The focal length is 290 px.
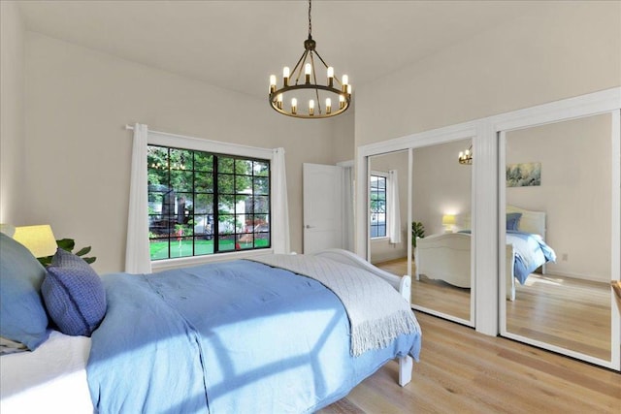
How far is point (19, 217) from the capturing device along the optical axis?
268cm

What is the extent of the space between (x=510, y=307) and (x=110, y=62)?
193 inches

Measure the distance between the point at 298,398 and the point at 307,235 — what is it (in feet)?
11.2

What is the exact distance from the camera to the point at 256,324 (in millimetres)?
1346

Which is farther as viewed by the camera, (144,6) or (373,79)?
(373,79)

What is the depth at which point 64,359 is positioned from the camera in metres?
1.00

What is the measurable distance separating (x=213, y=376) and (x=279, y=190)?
3.43 meters

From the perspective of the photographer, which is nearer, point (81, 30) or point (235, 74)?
point (81, 30)

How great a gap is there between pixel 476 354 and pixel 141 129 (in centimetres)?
408

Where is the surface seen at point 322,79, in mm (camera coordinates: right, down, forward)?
(160, -1678, 3777)

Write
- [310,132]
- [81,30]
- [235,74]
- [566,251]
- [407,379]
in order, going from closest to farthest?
[407,379]
[566,251]
[81,30]
[235,74]
[310,132]

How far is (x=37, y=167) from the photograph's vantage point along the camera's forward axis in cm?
284

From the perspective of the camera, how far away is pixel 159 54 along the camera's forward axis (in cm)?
322

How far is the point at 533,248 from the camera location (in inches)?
101

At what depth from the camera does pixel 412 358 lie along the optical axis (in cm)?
200

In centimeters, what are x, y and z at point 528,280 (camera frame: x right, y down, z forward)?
(198, 67, 260)

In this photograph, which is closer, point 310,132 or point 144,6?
point 144,6

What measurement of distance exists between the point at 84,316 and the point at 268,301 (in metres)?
0.79

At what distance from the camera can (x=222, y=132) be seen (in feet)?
13.4

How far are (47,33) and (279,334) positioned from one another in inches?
146

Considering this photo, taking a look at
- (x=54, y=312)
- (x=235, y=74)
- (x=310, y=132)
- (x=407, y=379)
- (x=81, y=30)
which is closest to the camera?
(x=54, y=312)

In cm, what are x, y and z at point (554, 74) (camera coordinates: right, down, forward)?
(204, -111, 239)

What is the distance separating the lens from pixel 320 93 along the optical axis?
4.22 meters
